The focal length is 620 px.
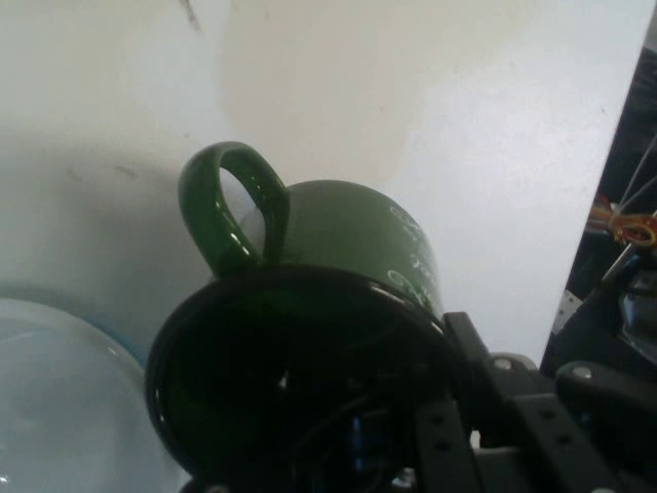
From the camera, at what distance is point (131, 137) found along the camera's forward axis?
12.39 inches

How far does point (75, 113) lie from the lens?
31.2cm

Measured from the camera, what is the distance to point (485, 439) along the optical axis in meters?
0.137

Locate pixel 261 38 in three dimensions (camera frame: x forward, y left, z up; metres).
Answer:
(0.312, 0.034, 0.104)

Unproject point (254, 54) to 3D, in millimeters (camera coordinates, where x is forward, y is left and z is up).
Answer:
(313, 38, 96)

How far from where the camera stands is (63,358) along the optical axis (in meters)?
0.321

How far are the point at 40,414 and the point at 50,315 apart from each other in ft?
0.187

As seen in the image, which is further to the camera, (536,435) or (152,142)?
(152,142)

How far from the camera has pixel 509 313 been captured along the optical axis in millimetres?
337

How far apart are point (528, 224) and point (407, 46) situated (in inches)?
4.43

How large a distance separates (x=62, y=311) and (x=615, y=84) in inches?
12.04

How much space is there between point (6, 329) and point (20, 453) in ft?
0.218

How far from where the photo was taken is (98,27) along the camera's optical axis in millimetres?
307

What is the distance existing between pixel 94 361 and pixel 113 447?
4.8cm

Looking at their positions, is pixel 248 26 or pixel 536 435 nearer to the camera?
pixel 536 435

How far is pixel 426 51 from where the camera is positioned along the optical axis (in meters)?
0.318

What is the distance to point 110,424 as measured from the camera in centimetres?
32.7

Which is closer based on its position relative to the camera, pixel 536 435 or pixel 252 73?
pixel 536 435

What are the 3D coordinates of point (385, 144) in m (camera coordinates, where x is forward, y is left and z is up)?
(0.322, -0.029, 0.053)

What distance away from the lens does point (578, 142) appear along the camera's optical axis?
328mm

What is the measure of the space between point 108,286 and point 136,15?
0.136 m
